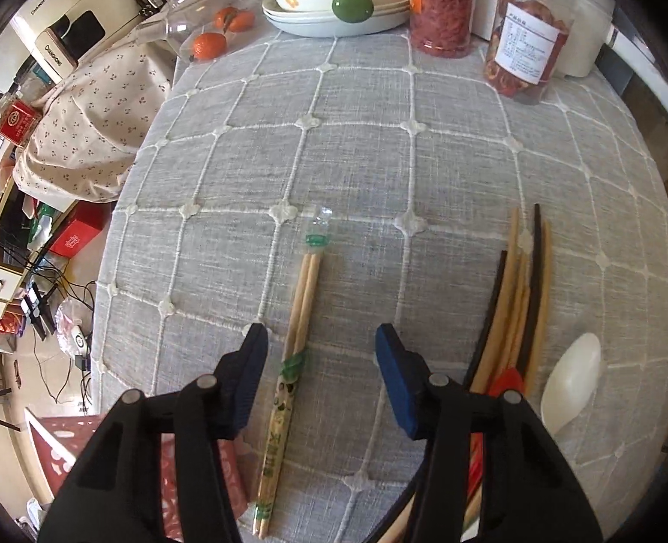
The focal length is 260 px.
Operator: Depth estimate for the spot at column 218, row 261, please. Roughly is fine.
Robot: 15 cm
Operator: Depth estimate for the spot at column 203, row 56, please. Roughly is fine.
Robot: 21 cm
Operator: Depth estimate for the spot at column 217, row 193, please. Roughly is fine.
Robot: 16 cm
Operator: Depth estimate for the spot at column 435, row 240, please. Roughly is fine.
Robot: 13 cm
